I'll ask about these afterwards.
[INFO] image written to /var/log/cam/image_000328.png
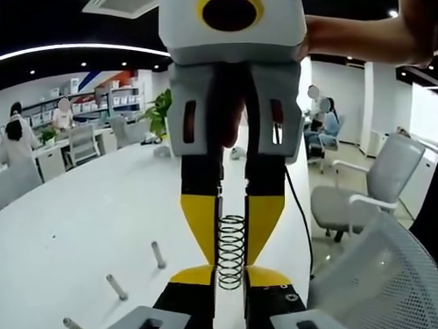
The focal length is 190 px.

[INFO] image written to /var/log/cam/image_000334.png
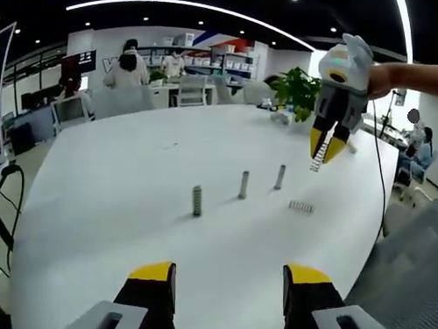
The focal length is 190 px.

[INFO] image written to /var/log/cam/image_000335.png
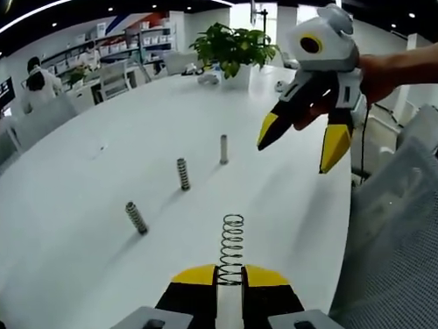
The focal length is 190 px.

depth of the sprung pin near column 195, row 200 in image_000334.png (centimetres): 29.6
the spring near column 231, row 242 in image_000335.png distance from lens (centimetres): 22.9
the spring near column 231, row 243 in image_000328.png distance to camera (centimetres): 10.6
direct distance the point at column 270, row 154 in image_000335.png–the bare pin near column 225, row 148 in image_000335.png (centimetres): 10.7
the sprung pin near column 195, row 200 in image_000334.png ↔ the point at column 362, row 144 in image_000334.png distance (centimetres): 114.8
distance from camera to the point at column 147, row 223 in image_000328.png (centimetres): 41.3
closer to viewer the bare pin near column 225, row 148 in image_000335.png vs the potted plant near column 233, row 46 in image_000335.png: bare pin
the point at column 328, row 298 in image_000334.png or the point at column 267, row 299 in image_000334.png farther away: point at column 267, row 299 in image_000334.png
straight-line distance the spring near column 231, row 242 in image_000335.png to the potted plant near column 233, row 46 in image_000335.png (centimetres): 75.8
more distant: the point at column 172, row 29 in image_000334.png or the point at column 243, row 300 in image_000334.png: point at column 172, row 29 in image_000334.png
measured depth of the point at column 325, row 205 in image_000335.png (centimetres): 26.9
